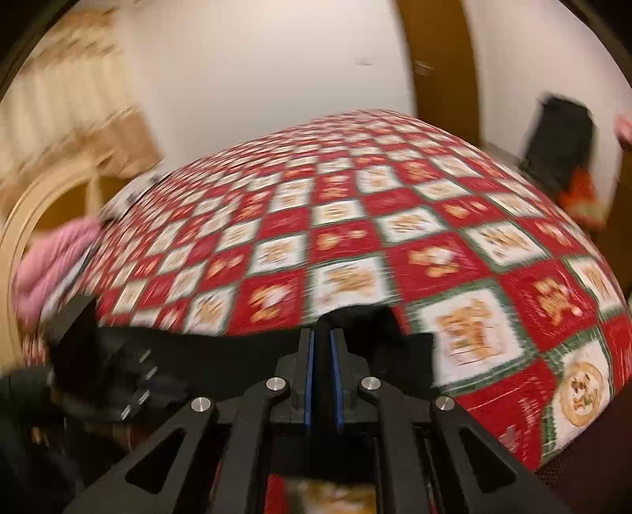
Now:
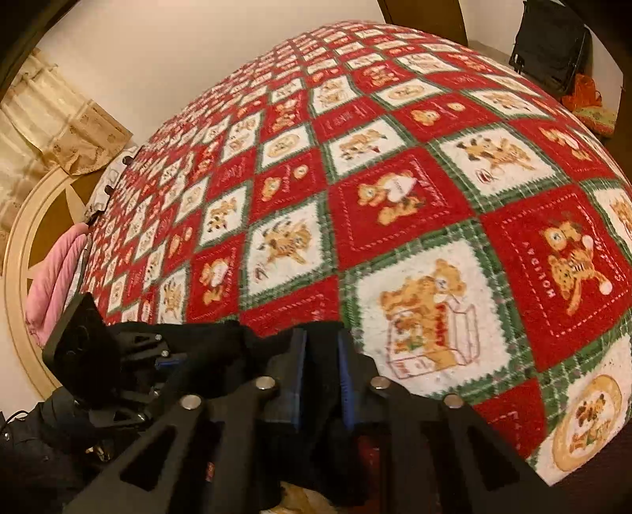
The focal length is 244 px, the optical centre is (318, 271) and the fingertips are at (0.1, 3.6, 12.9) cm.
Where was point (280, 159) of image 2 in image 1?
[335, 221]
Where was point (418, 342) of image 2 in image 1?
[466, 343]
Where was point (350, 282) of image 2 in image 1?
[412, 310]
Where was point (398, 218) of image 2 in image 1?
[442, 274]
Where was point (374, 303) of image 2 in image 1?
[433, 322]
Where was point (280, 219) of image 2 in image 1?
[342, 264]
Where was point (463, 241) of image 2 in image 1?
[485, 289]
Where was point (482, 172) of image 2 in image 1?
[497, 250]
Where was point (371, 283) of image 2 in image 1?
[428, 311]
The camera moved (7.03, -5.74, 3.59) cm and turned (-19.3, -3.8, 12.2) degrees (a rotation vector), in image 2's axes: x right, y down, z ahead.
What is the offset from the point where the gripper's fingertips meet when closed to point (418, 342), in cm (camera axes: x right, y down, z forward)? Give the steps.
Same point in image 1: (466, 343)
Lens distortion: significant, but it mostly cancels in the depth
Corrected for the turn = (466, 343) rotated by (19.3, 3.8, -12.2) degrees = (489, 226)
Disparity in y = 226 - 342 = -116 px
Pixels from centre = 226 - 271 = -45 px
Depth = (focal length * move down - pixels from centre * move ahead) / disparity = (244 * (-5.74) - (-45) * 3.59) / (-116) = (-1400.56 - (-161.55)) / (-116) = -1239.01 / (-116) = 10.7 cm
Right of the camera: about 4.8 cm
Down from the camera: about 3.4 cm
From the fingertips = (right, down, depth) - fingertips = (4.8, 3.4, 10.7) - (0.1, 3.6, 12.9) = (4.7, -0.2, -2.2) cm
Is that point where the fingertips would close? maybe
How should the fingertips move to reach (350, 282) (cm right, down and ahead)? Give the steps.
Same point in image 1: (412, 310)
Lens distortion: too large to triangulate
Estimated depth: about 15.0 cm
Right of the camera = (x - centre x) * depth / focal length = (350 - 318) * 15.0 / 244 = 2.0 cm
Down from the camera = (y - centre y) * depth / focal length = (282 - 271) * 15.0 / 244 = 0.7 cm
From the fingertips = (right, down, depth) - fingertips = (2.0, 0.7, 15.0) - (0.1, 3.6, 12.9) = (1.9, -2.9, 2.1) cm
Is that point where the fingertips would close? no
